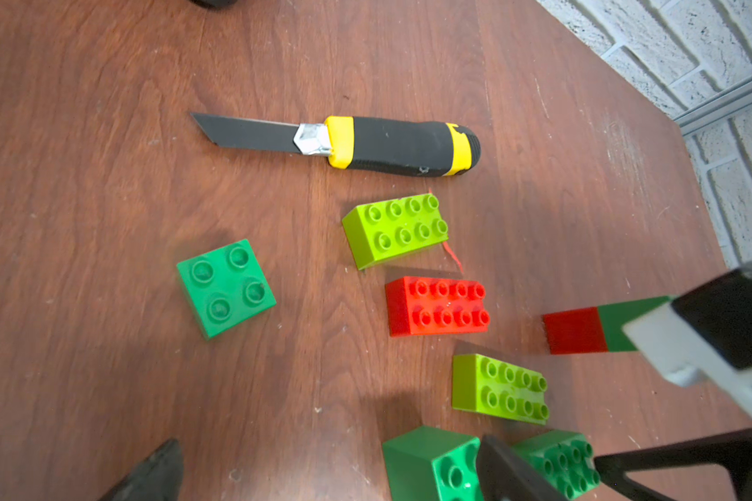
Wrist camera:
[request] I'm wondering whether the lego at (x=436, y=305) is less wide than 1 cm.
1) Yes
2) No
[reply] 2
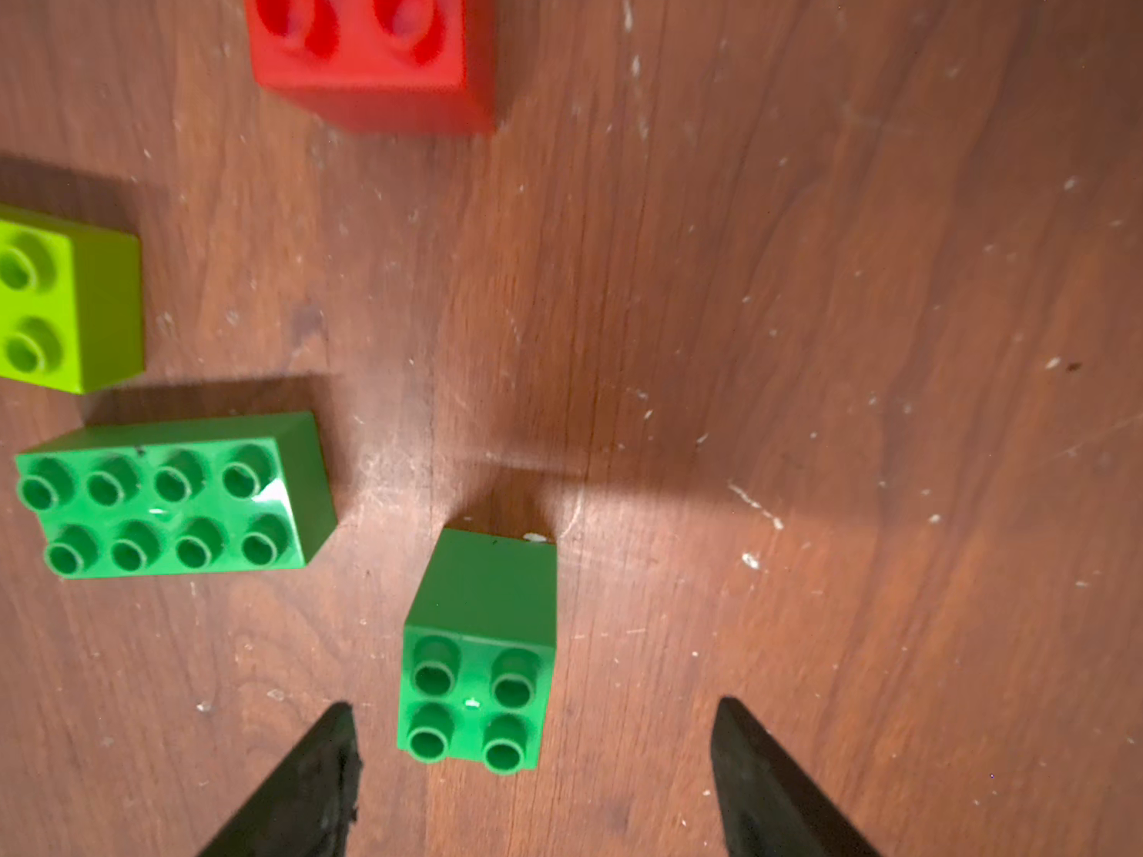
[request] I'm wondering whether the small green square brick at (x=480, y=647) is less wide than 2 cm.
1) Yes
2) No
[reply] 2
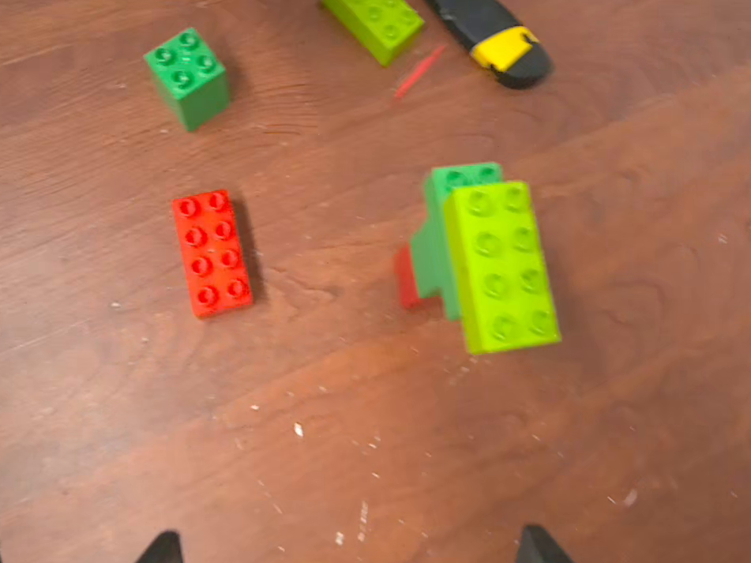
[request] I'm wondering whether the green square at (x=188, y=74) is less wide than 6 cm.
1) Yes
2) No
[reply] 1
